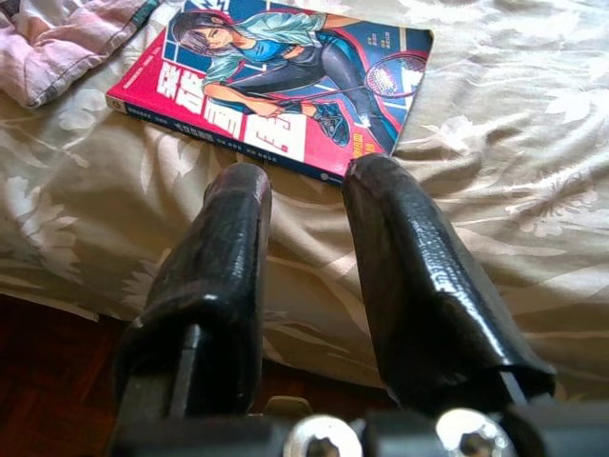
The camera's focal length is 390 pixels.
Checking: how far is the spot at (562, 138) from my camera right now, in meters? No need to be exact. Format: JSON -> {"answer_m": 0.27}
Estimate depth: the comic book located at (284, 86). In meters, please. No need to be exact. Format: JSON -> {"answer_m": 0.28}
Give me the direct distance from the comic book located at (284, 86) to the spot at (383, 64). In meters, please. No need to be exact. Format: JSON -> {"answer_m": 0.08}
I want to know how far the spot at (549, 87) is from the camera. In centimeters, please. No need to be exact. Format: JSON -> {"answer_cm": 29}
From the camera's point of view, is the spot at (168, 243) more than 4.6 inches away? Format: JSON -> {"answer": true}
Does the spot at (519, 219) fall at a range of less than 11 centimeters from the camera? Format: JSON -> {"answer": false}
